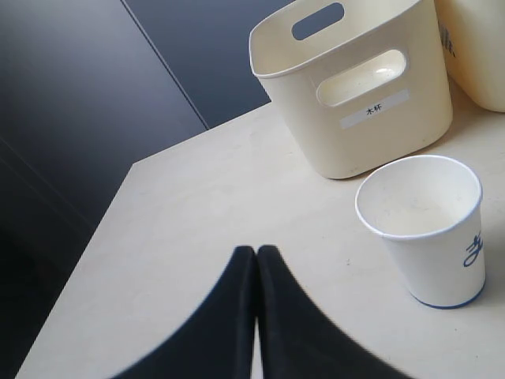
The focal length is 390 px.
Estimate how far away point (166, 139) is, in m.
1.195
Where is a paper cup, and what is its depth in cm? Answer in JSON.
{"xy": [426, 225], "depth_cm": 30.1}
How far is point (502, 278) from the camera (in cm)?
28.4
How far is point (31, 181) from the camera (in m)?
1.299
